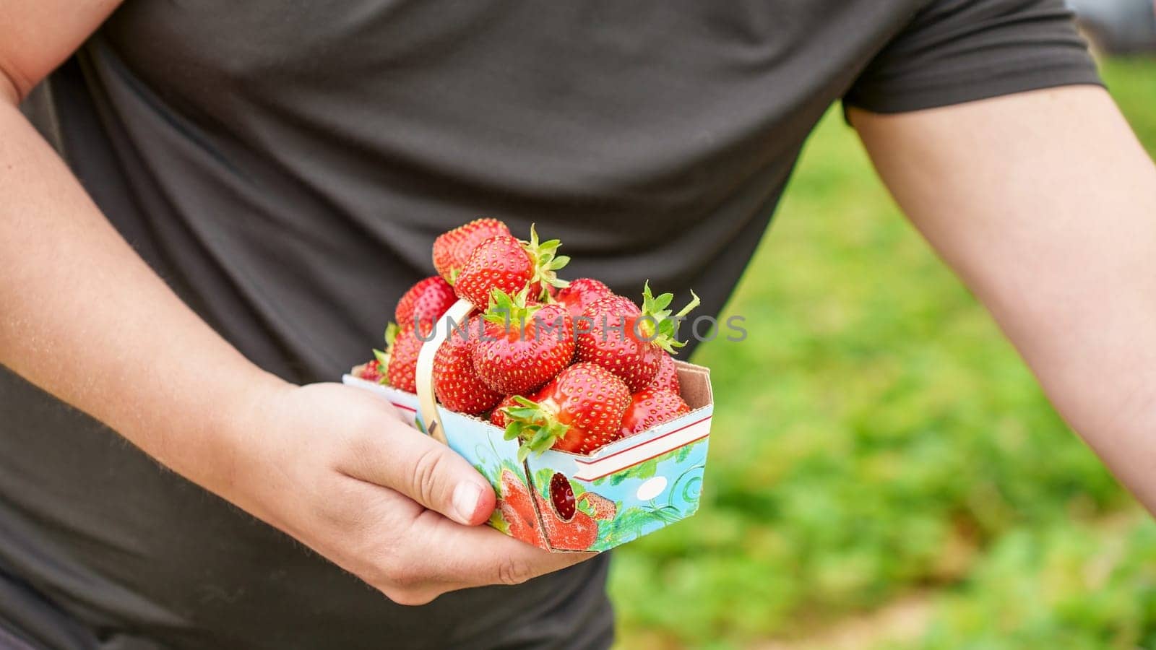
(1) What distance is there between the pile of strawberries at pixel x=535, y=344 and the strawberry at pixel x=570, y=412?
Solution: 3.4 cm
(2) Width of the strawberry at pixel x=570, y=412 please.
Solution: 3.2 cm
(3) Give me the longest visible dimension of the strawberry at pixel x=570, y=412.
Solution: 5.2 cm
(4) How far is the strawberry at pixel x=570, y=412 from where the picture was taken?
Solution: 65.8 cm
